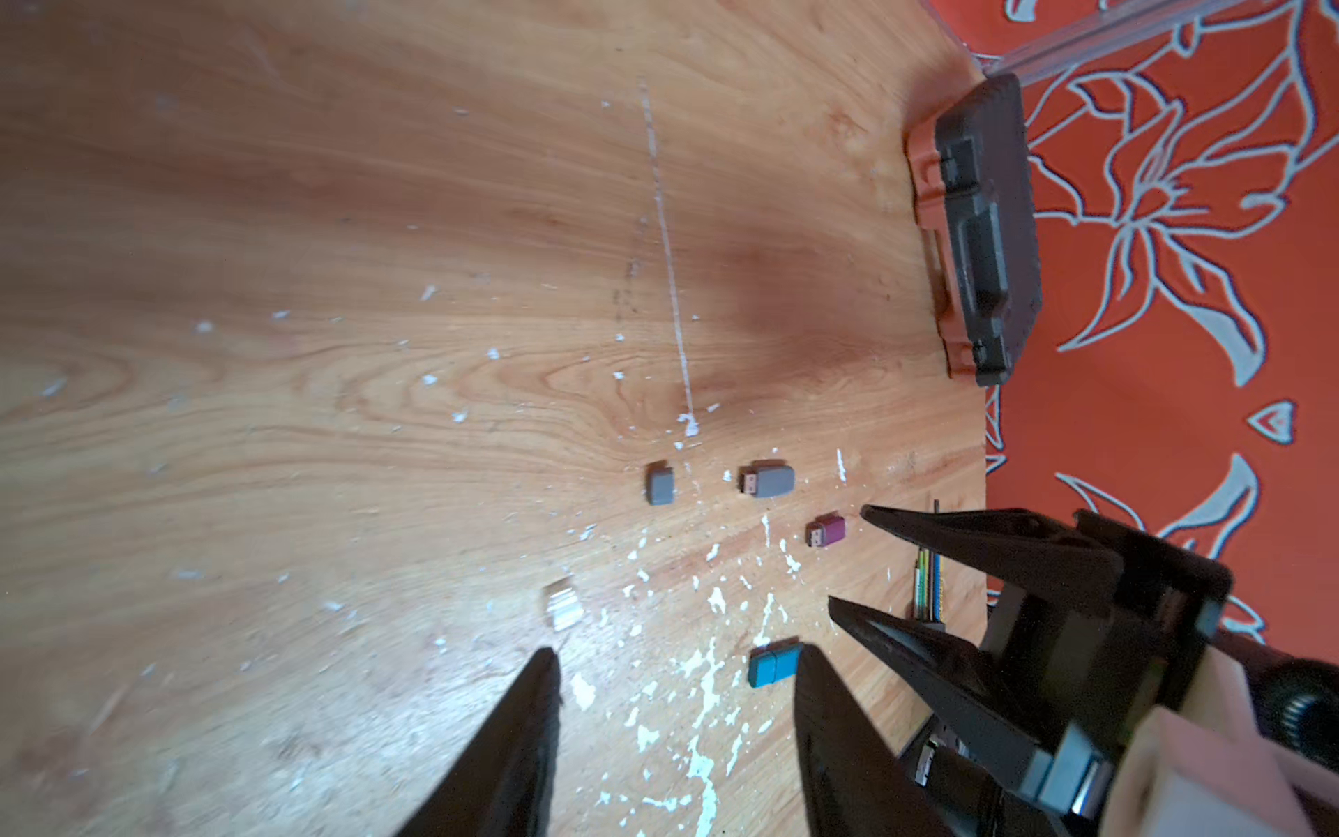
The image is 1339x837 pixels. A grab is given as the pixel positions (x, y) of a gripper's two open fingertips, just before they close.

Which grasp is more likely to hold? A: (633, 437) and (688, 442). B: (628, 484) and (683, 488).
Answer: B

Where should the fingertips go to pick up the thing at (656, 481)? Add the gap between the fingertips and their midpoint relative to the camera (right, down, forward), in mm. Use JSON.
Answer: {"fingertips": [[630, 490], [681, 481]], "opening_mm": 36, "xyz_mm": [-11, 41, 252]}

